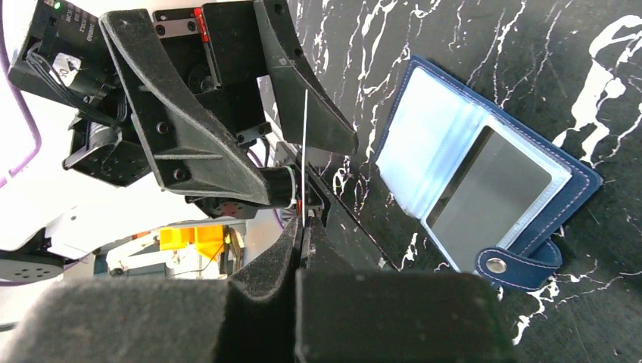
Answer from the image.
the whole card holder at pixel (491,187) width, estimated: 9.9 cm
